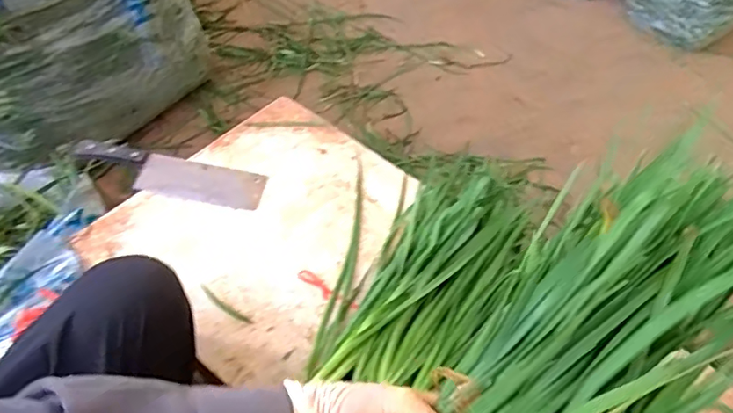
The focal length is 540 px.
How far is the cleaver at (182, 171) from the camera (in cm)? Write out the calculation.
Edges: (72, 154), (261, 194)
Physical span: about 27.0 cm
Span in the image = sqrt((261 - 72)^2 + (194 - 154)^2) = 193 px
Depth = focal length * physical span / span in the image = 540 * 27.0 / 193 = 75.5 cm
